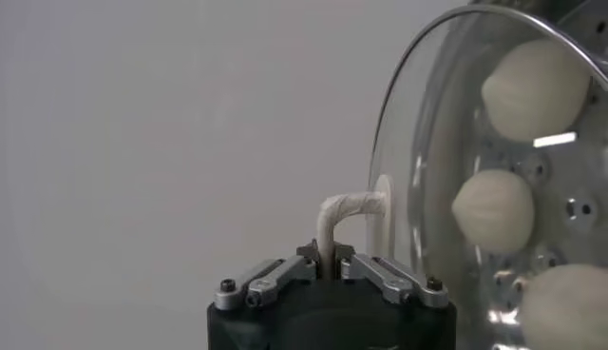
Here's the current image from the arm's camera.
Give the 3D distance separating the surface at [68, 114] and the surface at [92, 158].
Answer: 7.8 cm
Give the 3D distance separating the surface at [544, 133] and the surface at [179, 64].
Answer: 52.3 cm
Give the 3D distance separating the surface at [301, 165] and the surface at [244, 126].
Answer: 12.0 cm
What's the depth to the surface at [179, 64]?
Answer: 53.3 cm
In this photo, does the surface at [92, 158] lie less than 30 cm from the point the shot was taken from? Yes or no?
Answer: No
